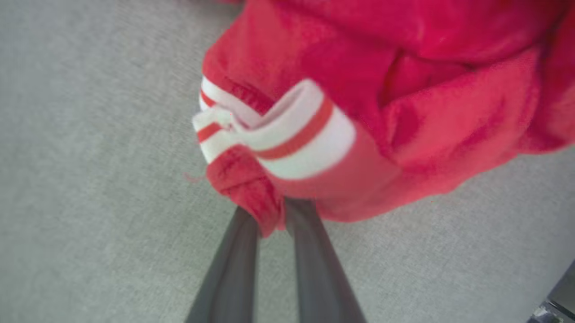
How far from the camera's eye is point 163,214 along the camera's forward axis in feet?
0.409

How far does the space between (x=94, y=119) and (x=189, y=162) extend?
63mm

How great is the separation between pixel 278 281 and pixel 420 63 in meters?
0.143

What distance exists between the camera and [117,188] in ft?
0.411

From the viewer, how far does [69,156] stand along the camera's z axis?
0.127m

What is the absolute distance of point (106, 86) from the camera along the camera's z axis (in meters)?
0.123

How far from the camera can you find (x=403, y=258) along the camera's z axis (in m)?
0.127

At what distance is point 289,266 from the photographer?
0.125 meters

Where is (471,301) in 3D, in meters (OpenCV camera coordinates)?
(0.122, 0.098, 0.136)

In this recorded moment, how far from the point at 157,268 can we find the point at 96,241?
0.136 ft

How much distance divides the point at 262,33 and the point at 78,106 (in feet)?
0.389

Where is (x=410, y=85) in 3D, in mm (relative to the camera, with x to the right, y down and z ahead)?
(63, -34, 110)

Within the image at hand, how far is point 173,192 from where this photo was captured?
4.86 inches

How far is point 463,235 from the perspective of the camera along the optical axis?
0.129 meters

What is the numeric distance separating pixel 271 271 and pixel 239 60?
11.4cm

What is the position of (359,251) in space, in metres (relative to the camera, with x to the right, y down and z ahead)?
(0.042, 0.057, 0.125)

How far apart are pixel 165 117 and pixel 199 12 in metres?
0.061

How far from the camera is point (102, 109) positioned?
124mm
